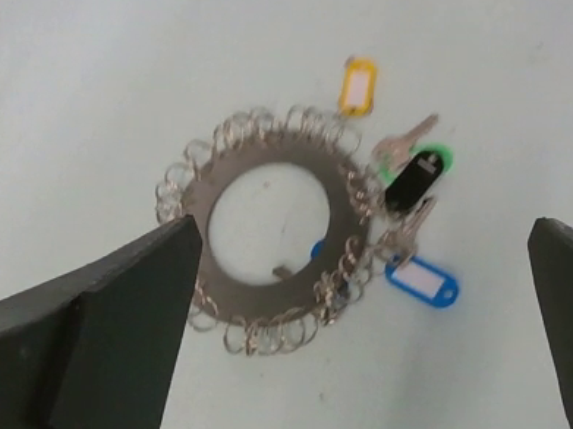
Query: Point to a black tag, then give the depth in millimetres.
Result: (x=409, y=186), 382 millimetres
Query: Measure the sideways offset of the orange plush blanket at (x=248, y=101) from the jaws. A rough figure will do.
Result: I can't answer that: there isn't an orange plush blanket in the photo.
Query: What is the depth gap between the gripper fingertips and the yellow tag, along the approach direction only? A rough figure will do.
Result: Still 237 millimetres.
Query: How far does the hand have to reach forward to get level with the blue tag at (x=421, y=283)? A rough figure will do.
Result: About 85 millimetres, forward only.
